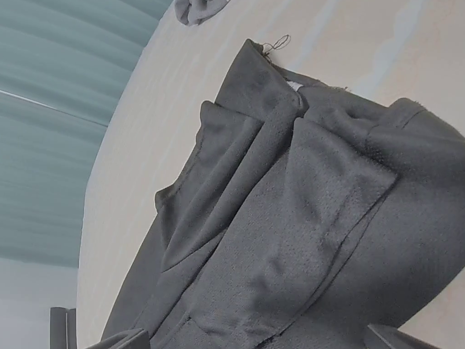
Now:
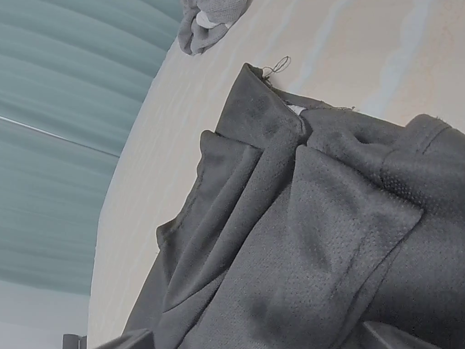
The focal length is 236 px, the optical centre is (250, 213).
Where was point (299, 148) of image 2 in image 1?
[297, 120]
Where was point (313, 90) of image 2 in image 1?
[310, 69]
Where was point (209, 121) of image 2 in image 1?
[208, 92]
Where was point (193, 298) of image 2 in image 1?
[192, 257]
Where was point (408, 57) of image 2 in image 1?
[398, 46]
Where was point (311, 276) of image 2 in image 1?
[304, 227]
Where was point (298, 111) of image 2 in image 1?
[296, 87]
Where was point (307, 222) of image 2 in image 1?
[302, 182]
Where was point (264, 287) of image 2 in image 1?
[261, 241]
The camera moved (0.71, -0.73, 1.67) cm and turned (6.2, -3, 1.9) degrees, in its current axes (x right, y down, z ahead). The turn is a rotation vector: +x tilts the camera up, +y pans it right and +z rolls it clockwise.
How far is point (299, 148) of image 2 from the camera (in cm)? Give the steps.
In image 1: (297, 120)
Lens distortion: too large to triangulate
Depth by eye ≈ 10.5 cm
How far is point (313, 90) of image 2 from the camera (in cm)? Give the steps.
In image 1: (310, 69)
Lens distortion: too large to triangulate
Depth by eye ≈ 14.8 cm
